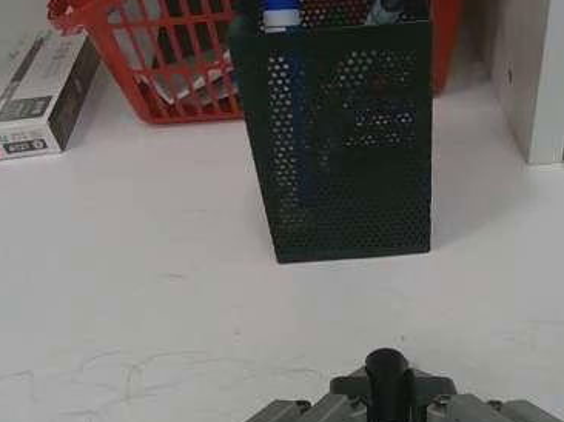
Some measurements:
Query: For my depth test, please say which of the small box at (28, 100) and the dark cap at (386, 373) is the farther object.
Result: the small box
Query: For my depth test, please say which of the point at (13, 60) and the point at (452, 82) is the farther object.
Result: the point at (13, 60)
Query: For my depth test, please say which of the point at (191, 142) and the point at (284, 207) is the farther object.
Result: the point at (191, 142)
